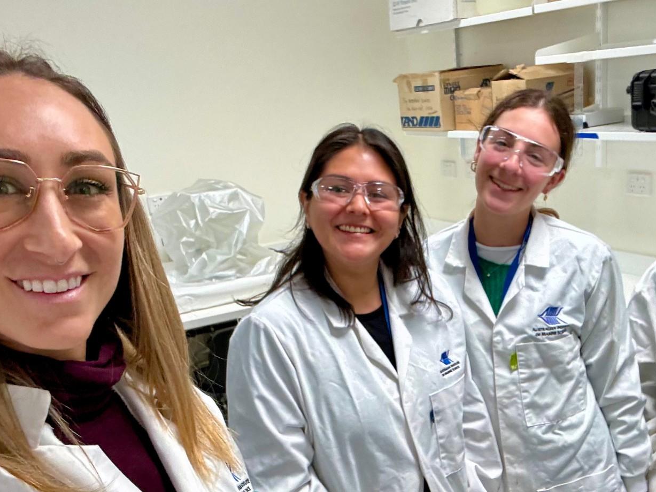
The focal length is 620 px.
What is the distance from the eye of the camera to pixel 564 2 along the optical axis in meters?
2.24

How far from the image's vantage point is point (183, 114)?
323 cm

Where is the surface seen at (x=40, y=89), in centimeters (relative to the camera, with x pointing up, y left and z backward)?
(19, 34, -78)

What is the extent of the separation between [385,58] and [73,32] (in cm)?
166

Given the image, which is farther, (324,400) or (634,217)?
(634,217)

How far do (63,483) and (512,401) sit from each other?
3.35 ft

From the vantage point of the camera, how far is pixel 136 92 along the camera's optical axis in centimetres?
311

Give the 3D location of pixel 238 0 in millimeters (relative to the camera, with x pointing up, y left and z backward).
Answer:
(1266, 455, -3248)

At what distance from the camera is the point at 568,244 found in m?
1.54

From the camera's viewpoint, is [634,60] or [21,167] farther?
[634,60]

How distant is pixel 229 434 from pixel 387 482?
351 millimetres

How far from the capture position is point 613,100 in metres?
2.48

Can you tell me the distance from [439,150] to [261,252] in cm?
132

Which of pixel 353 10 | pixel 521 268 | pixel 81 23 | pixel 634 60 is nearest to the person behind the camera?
pixel 521 268

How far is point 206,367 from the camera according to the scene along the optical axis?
297cm

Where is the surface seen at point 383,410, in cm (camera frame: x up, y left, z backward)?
(-33, -11, -124)

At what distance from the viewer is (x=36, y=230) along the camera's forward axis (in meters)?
0.73

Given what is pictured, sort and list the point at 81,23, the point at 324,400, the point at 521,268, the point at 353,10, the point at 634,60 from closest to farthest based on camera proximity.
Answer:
the point at 324,400
the point at 521,268
the point at 634,60
the point at 81,23
the point at 353,10

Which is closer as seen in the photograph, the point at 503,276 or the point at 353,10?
the point at 503,276

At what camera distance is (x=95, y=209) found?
2.63ft

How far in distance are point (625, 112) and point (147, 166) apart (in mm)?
2254

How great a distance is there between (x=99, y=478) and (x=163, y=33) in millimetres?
2729

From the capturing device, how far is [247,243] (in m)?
2.90
